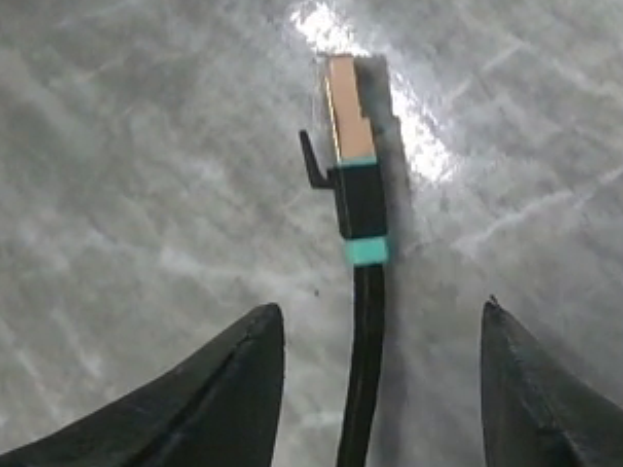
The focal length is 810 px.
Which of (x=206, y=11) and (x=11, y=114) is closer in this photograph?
(x=206, y=11)

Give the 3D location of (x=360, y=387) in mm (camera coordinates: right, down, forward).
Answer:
(11, 34, 178)

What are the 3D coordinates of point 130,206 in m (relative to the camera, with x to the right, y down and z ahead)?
(-0.043, -0.007, 0.203)

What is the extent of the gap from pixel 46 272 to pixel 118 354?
2.9 cm

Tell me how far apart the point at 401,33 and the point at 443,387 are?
3.06 inches

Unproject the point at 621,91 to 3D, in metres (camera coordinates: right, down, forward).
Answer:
(0.061, -0.028, 0.153)

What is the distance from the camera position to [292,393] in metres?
0.195

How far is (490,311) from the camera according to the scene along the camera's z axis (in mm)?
138

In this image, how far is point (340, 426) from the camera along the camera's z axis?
0.628 feet

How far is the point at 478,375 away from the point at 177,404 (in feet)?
0.308

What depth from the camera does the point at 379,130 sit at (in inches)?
6.86

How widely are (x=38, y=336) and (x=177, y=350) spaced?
0.042 metres

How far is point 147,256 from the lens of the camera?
0.670 ft

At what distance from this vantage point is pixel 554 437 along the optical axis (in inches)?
3.30

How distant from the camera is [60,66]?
0.204m

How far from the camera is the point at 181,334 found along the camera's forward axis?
0.671ft

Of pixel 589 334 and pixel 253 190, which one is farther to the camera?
pixel 253 190

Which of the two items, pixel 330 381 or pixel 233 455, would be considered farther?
pixel 330 381

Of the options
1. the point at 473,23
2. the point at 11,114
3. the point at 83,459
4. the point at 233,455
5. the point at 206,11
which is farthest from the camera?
the point at 11,114

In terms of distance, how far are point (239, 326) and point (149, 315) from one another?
77 millimetres

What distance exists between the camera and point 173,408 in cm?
9.7

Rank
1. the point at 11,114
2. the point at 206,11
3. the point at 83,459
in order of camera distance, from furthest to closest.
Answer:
the point at 11,114 → the point at 206,11 → the point at 83,459

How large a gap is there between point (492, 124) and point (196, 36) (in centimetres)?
7.1
